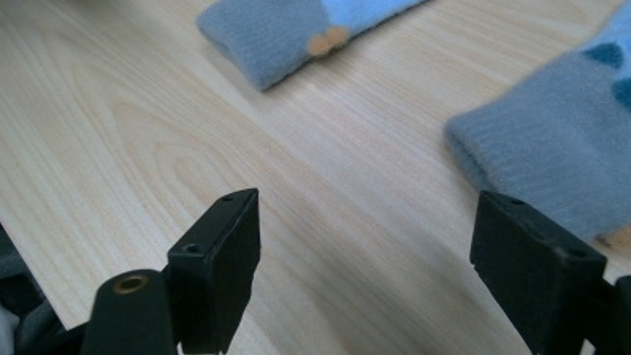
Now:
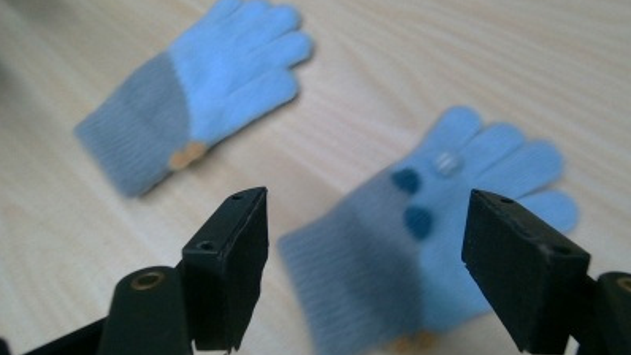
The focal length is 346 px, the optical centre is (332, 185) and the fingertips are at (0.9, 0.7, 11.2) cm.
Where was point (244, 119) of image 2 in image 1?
[387, 11]
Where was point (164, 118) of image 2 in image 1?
[297, 5]
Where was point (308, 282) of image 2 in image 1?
[504, 156]
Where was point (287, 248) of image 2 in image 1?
[467, 124]
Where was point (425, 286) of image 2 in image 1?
out of view
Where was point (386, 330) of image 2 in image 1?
[610, 215]
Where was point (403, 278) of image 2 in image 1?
[620, 156]
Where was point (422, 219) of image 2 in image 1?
out of view
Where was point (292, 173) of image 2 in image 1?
[444, 67]
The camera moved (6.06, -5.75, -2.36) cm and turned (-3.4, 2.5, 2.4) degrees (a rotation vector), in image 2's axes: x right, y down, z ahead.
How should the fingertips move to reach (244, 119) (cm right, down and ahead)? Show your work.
In image 1: (387, 11)
Lens distortion: small
Corrected for the turn = (387, 11) rotated by (3.4, -2.5, -2.4) degrees = (365, -16)
Parallax in y = -16 - 119 = -135 px
Pixels from centre = -16 - 185 = -201 px
Depth = (focal length * move down - pixels from centre * move ahead) / parallax = (346 * (-5.75) - (-201) * (-2.36)) / (-135) = (-1989.5 - 474.36) / (-135) = -2463.86 / (-135) = 18.3 cm
Right of the camera = (x - centre x) * depth / focal length = (244 - 332) * 18.3 / 346 = -4.7 cm
Down from the camera = (y - centre y) * depth / focal length = (119 - 185) * 18.3 / 346 = -3.5 cm
Offset = (right, down, depth) - fingertips = (-4.7, -3.5, 18.3) - (0.9, 0.7, 11.2) = (-5.6, -4.2, 7.1) cm
Between the fingers? no
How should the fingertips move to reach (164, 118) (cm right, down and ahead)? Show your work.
In image 1: (297, 5)
Lens distortion: small
Corrected for the turn = (297, 5) rotated by (3.4, -2.5, -2.4) degrees = (272, -21)
Parallax in y = -21 - 118 = -139 px
Pixels from centre = -21 - 185 = -206 px
Depth = (focal length * move down - pixels from centre * move ahead) / parallax = (346 * (-5.75) - (-206) * (-2.36)) / (-139) = (-1989.5 - 486.16) / (-139) = -2475.66 / (-139) = 17.8 cm
Right of the camera = (x - centre x) * depth / focal length = (164 - 332) * 17.8 / 346 = -8.6 cm
Down from the camera = (y - centre y) * depth / focal length = (118 - 185) * 17.8 / 346 = -3.4 cm
Offset = (right, down, depth) - fingertips = (-8.6, -3.4, 17.8) - (0.9, 0.7, 11.2) = (-9.5, -4.1, 6.6) cm
Between the fingers? no
